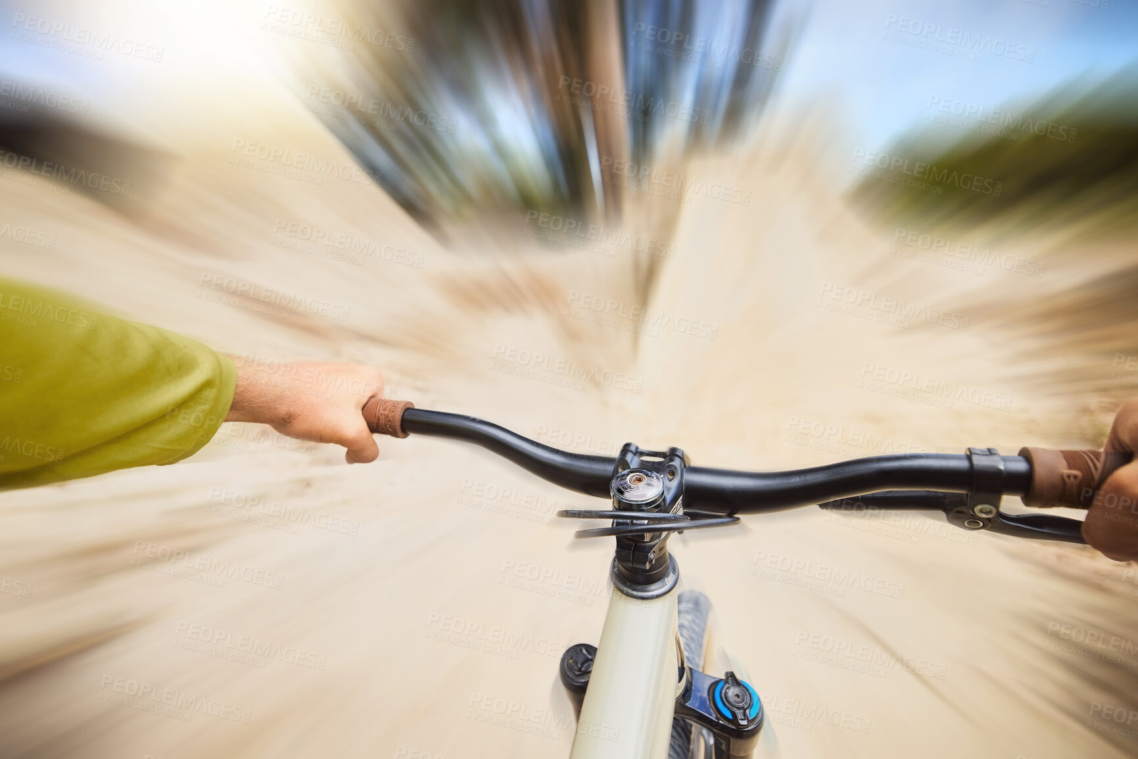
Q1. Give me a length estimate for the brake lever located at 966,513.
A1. 18.8 cm.

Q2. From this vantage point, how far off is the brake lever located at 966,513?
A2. 41.0 cm.

